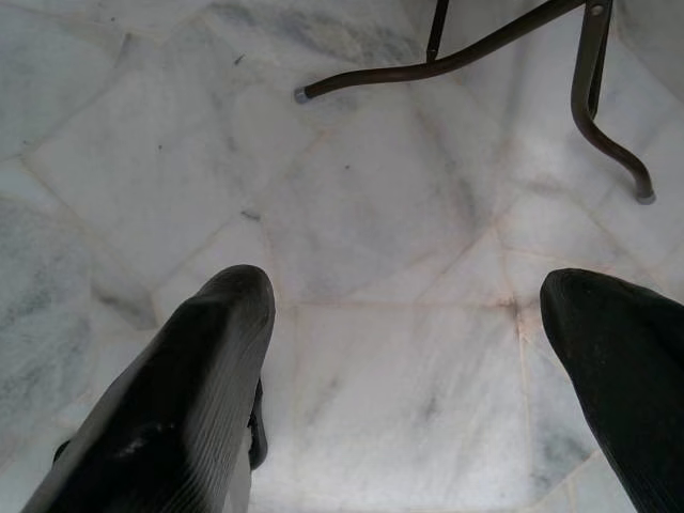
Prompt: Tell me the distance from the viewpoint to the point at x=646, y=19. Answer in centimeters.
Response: 87.1

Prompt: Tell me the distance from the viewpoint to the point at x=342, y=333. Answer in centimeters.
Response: 69.7

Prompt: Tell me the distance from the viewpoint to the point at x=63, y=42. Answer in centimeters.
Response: 79.8

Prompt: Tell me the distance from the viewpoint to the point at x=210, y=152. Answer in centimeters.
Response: 73.5

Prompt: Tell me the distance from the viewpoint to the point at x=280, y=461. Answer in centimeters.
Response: 66.3

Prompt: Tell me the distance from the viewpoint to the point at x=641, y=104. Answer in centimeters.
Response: 83.0

